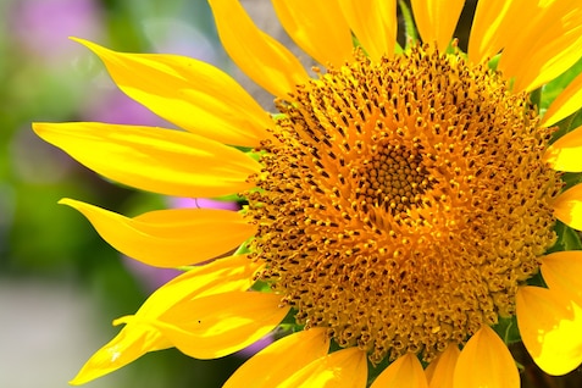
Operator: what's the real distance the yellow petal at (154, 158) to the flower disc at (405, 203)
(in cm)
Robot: 8.4 cm
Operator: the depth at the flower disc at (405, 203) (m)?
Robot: 0.394 m
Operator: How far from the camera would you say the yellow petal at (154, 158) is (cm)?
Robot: 41.8 cm
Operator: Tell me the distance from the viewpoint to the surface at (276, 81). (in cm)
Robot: 42.9 cm
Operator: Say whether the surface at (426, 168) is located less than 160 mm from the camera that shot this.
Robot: Nope
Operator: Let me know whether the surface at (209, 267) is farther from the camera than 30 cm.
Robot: Yep
